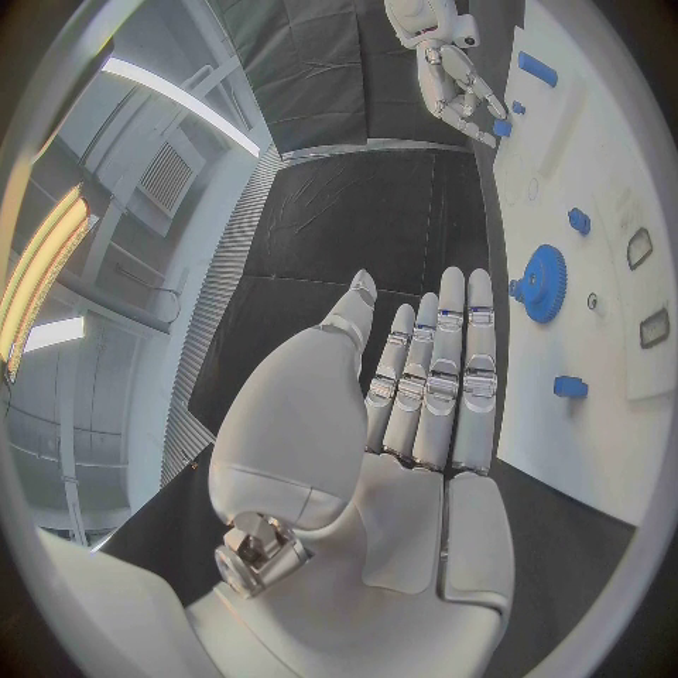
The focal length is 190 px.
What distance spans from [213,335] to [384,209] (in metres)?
1.117

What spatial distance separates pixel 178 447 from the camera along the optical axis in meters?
0.991

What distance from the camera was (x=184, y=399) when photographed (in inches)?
41.36

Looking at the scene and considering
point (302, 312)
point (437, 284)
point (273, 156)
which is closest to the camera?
point (437, 284)

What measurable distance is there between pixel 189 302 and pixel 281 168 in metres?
1.103

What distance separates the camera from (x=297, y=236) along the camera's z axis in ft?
3.151

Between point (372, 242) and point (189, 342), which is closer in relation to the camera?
point (372, 242)

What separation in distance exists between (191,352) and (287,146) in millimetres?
1375

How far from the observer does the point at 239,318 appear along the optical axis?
970 mm

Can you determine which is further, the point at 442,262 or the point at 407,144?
the point at 407,144

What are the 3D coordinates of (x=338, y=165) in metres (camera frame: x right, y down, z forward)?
(-0.028, -0.875, 0.986)

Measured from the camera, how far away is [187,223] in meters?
1.334

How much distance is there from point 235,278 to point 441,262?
116.5cm

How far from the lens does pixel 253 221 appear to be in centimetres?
115.1

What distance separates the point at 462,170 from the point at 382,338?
2.934 feet

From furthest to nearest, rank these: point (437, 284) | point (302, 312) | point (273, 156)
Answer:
point (273, 156) > point (302, 312) > point (437, 284)

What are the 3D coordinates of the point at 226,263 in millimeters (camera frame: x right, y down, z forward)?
(-819, -450, 1156)

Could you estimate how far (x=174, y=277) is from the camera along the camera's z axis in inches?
50.90

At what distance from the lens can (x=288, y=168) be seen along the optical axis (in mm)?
1138

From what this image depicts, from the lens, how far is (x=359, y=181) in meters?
0.909

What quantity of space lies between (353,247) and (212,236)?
128.7 cm

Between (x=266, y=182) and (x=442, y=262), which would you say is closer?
(x=442, y=262)

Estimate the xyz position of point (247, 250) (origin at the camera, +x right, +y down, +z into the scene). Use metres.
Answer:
(-0.620, -0.483, 1.101)
